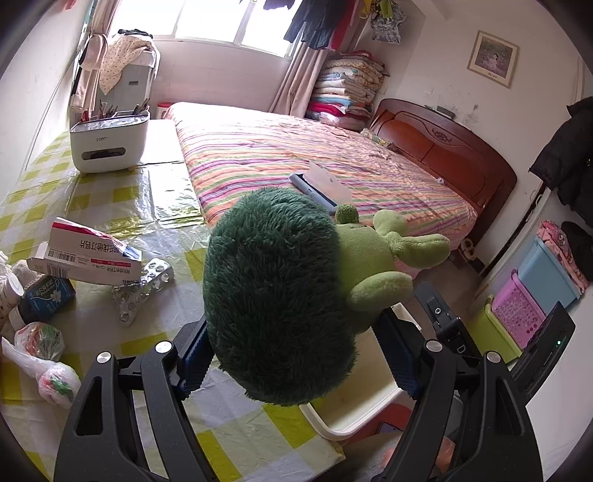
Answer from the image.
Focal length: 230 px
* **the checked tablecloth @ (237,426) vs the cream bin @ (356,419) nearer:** The checked tablecloth.
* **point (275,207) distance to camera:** 0.09 metres.
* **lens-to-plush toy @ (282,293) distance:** 0.07 metres.
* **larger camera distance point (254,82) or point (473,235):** Point (254,82).
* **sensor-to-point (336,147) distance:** 1.11 metres.
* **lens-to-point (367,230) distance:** 0.11 metres.
